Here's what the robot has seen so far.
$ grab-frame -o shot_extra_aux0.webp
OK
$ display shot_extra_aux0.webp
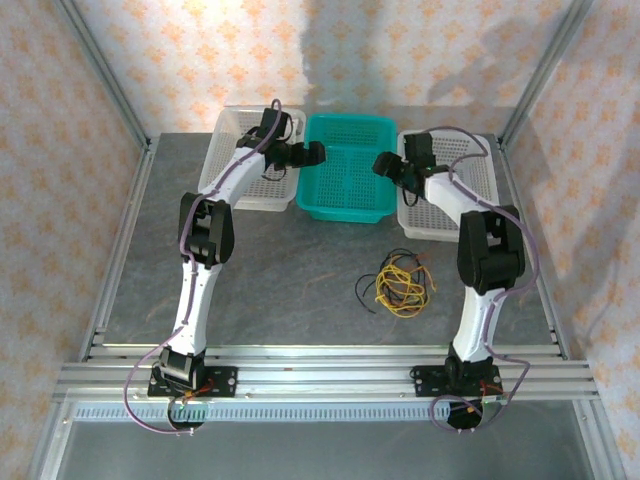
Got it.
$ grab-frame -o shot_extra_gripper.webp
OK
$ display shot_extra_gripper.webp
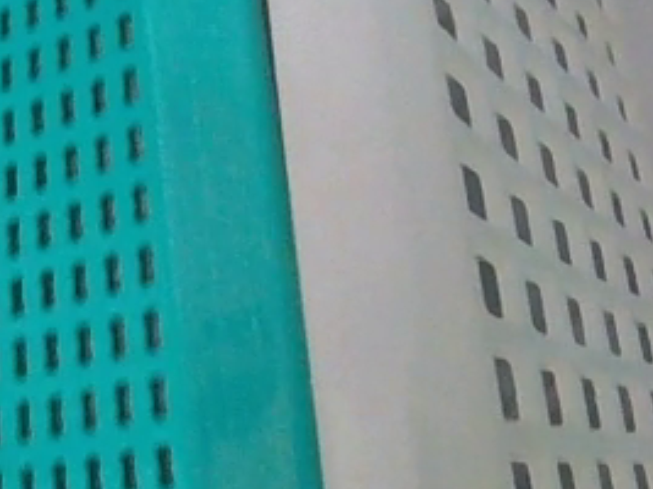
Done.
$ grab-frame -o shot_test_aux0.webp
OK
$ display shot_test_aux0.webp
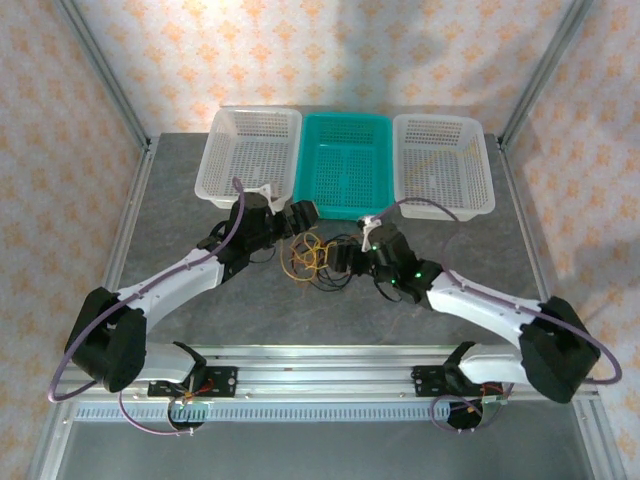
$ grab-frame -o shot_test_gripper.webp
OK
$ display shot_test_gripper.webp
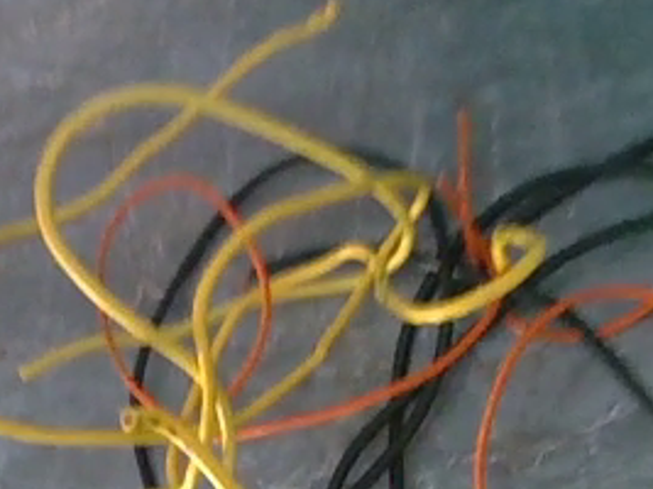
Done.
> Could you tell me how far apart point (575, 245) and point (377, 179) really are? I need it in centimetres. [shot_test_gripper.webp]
5.4
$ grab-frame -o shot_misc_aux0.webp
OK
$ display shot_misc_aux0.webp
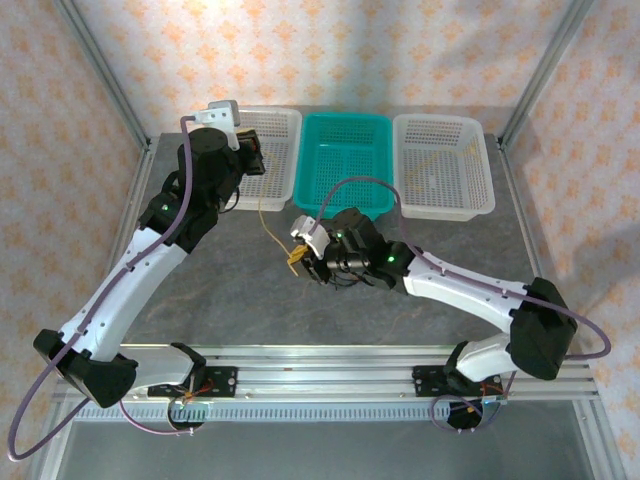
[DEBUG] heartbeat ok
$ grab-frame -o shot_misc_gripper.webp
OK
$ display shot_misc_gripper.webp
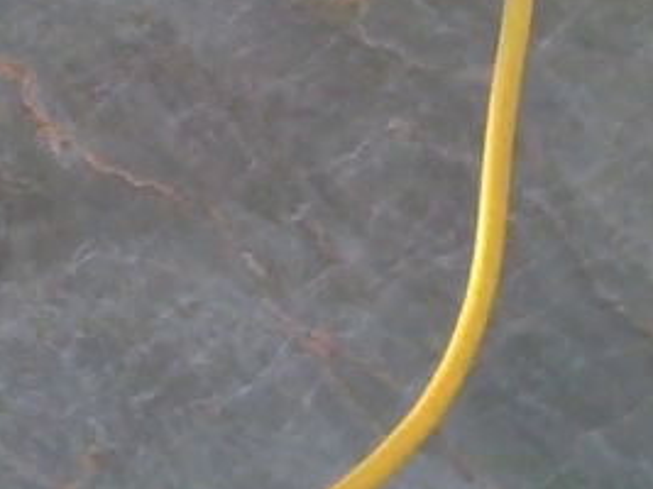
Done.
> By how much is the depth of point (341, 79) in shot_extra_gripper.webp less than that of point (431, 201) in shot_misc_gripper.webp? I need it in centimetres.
27.7
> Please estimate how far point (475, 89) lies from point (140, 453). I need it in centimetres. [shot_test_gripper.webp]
13.1
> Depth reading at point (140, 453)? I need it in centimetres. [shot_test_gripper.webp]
25.7
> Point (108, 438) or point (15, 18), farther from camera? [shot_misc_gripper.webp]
point (15, 18)
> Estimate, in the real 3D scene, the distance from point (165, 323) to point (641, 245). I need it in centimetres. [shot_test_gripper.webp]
12.7
